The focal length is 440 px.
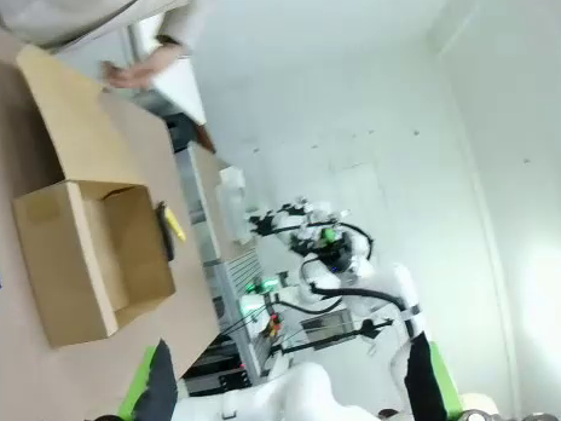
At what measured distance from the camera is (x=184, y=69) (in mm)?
1538

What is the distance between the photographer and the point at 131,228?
696 millimetres

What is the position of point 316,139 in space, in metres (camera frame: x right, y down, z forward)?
(0.282, -0.555, 3.409)

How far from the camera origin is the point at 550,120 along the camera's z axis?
2063mm

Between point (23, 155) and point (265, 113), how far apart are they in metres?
3.006

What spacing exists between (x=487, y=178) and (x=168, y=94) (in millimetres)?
2707

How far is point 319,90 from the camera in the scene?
339.3 centimetres

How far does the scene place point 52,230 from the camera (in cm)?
45.0

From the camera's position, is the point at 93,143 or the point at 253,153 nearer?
the point at 93,143

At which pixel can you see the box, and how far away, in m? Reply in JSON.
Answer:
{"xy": [61, 277], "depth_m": 0.450}

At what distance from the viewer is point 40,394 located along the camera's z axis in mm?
404

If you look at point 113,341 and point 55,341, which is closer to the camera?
point 55,341

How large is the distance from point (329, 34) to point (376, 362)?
2.606 m

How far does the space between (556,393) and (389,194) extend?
6.685 feet

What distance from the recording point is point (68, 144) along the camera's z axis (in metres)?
0.482

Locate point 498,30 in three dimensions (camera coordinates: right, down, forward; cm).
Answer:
(132.7, -108.5, 227.8)

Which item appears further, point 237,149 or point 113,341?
point 237,149

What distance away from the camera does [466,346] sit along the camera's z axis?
3.412 metres
